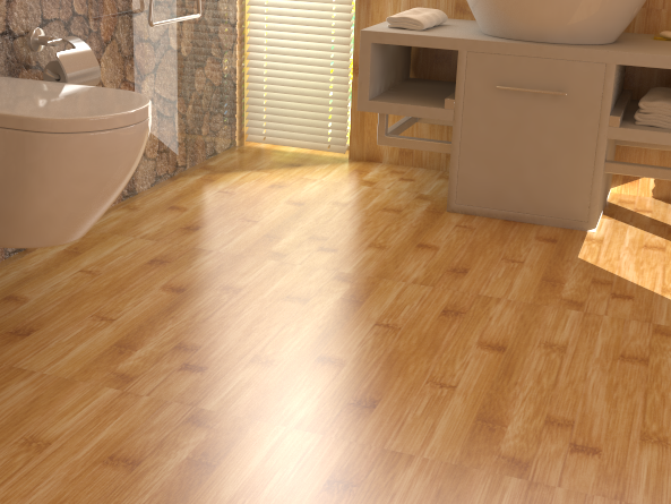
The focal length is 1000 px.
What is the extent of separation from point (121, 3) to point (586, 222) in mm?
1597

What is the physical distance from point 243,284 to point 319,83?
145 cm

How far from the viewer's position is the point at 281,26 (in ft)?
12.6

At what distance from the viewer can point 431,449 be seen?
1.91 m

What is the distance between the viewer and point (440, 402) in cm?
208

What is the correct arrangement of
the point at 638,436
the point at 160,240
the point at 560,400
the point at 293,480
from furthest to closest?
the point at 160,240
the point at 560,400
the point at 638,436
the point at 293,480

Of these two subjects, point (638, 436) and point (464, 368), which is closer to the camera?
point (638, 436)

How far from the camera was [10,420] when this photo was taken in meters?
1.95

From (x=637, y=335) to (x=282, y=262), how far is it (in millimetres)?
973

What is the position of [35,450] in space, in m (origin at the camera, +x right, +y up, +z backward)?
(-0.55, -0.36, -1.85)

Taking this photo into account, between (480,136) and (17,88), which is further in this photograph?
(480,136)

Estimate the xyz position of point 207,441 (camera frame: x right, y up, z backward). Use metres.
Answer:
(-0.24, -0.35, -1.90)

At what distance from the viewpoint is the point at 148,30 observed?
10.5 feet

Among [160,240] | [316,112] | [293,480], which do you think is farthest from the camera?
[316,112]

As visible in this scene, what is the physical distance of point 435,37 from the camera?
314 cm

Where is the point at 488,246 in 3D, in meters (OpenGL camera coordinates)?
(0.46, 0.02, -3.00)

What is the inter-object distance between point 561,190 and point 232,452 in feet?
5.49

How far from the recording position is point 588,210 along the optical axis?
315cm

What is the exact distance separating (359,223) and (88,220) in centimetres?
105

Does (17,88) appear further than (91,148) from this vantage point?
Yes

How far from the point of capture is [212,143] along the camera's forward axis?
3.78 metres

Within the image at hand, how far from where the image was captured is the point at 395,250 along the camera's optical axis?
116 inches

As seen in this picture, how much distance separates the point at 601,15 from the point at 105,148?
161 centimetres
